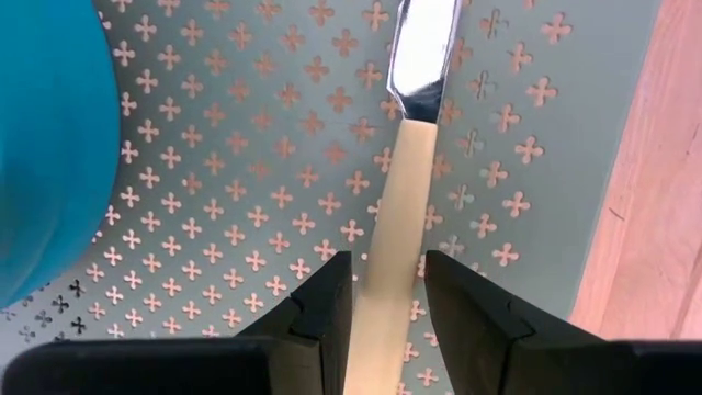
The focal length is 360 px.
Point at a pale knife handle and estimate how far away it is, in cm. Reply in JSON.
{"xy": [384, 301], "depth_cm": 9.9}
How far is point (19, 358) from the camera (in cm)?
3.6
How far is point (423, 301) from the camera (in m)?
0.112
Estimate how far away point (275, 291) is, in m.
0.117
